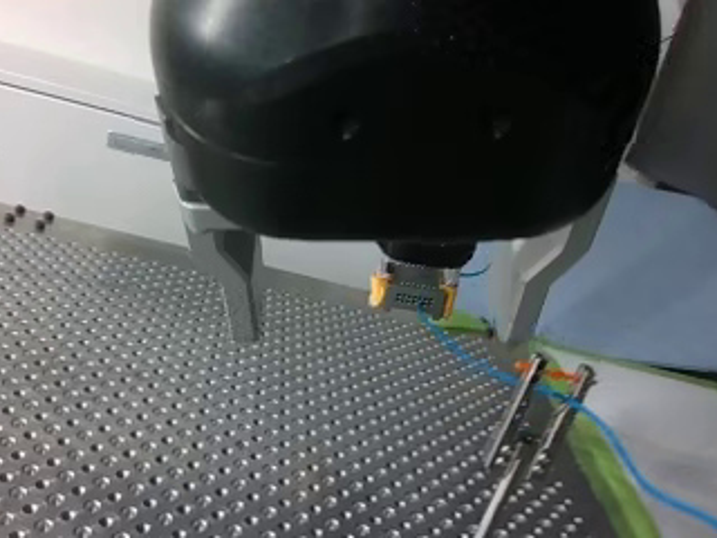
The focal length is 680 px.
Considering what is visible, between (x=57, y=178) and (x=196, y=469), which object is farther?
(x=57, y=178)

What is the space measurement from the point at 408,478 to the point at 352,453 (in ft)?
0.143

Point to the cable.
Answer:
(476, 362)

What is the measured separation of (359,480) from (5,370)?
254 mm

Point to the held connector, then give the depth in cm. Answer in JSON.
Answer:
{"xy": [413, 290], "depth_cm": 51.4}

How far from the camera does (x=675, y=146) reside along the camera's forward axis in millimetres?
1343

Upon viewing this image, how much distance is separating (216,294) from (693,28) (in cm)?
110.9

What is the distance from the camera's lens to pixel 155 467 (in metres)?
0.415

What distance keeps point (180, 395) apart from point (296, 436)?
9.0 cm

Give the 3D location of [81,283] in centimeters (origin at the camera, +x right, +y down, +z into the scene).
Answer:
(-24.8, 1.3, 60.2)

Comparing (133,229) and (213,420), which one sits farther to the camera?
(133,229)

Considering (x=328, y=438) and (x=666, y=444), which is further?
(x=666, y=444)

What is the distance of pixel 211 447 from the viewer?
1.471 ft

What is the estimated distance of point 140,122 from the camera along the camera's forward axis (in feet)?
3.726

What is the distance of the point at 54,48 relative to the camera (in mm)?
1268

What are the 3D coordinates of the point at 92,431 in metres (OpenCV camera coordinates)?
(-0.170, 0.104, 0.428)

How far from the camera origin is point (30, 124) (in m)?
1.117

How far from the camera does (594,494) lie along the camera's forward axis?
0.540 metres

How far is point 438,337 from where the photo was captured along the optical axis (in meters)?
0.732
